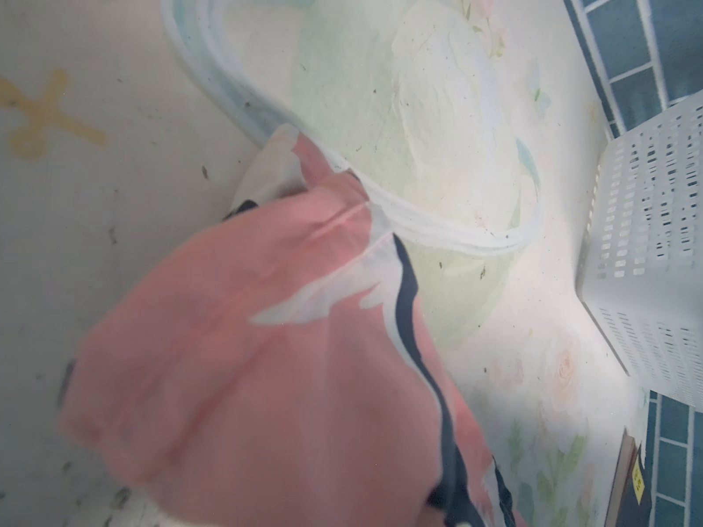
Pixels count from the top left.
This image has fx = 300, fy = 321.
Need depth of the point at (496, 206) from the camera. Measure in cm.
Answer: 21 cm.
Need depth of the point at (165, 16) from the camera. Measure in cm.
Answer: 9 cm.
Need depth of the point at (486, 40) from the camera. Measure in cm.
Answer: 21 cm.
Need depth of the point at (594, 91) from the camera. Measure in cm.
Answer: 35 cm.
